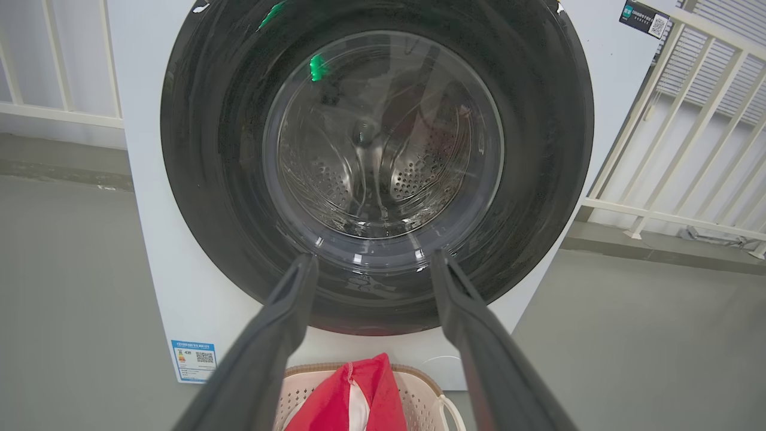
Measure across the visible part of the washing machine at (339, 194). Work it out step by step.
Real size ≈ 52.1 cm
Edge pixels: (136, 194), (583, 194)
Size in pixels = 583 − 136 = 447 px
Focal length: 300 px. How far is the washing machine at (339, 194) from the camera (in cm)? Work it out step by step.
Depth = focal length × real size / size in pixels = 300 × 52.1 / 447 = 35.0 cm
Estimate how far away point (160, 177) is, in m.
0.322
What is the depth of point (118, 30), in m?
0.252
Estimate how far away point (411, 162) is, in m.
0.381
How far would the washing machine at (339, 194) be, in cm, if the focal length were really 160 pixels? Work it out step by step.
Depth = focal length × real size / size in pixels = 160 × 52.1 / 447 = 18.6 cm
